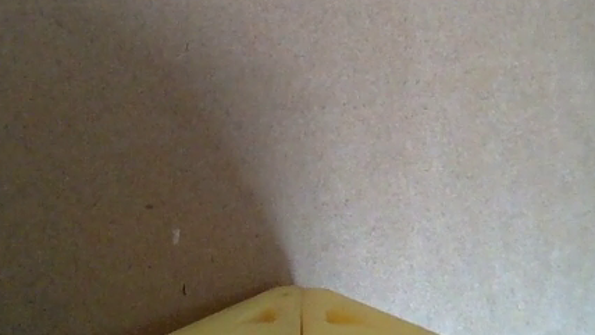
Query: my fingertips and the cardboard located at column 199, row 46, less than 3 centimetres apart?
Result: No
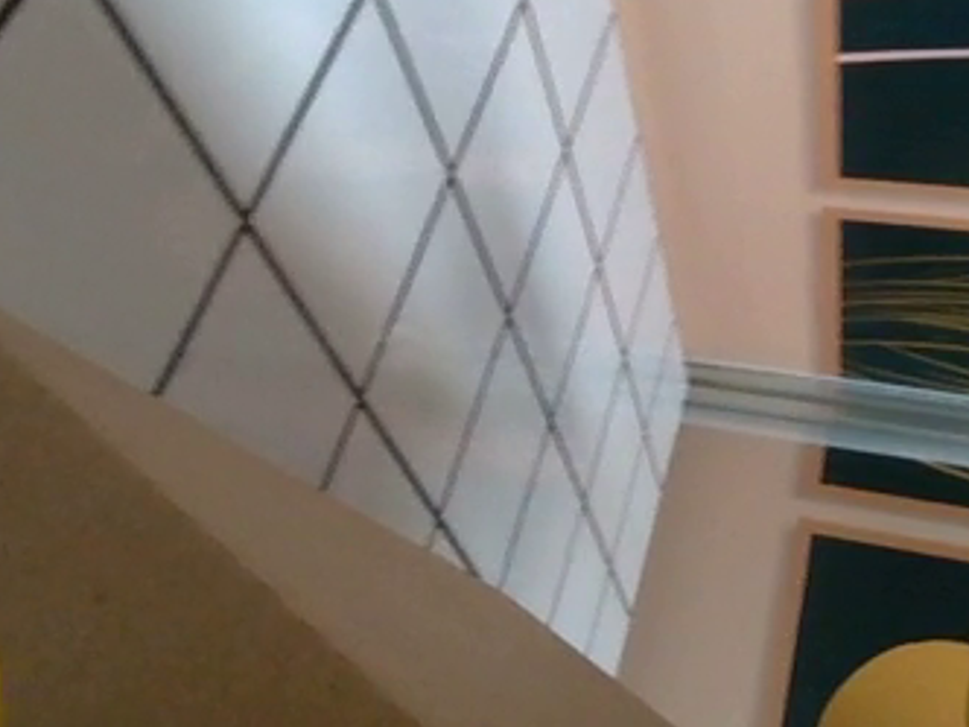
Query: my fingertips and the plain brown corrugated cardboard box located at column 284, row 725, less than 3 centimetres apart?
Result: Yes
